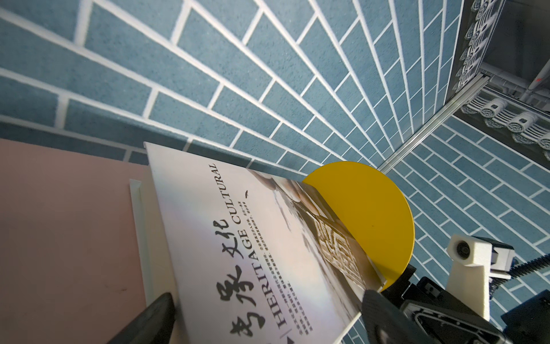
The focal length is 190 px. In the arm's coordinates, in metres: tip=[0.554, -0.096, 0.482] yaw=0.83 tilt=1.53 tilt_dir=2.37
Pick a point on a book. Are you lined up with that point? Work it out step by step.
Book: pixel (264, 269)
Where the gripper would land, going straight down: (242, 321)
Error right in the picture ≈ 0.014 m
Error up in the picture ≈ 0.036 m
Picture right, in the arm's axes = (cos(yaw), sin(yaw)) = (cos(0.83), sin(0.83)) = (0.675, 0.738)
Picture up, in the arm's axes = (-sin(yaw), cos(yaw)) = (-0.738, 0.675)
Move = error right * picture right + error up * picture up = 0.014 * (0.675, 0.738) + 0.036 * (-0.738, 0.675) = (-0.017, 0.035) m
Target = tip + move = (0.554, -0.096) + (-0.017, 0.035) = (0.537, -0.061) m
Length of the move = sqrt((-0.017)^2 + 0.035^2) = 0.039 m
Lined up (within 0.02 m)? 0.039 >= 0.02, so no
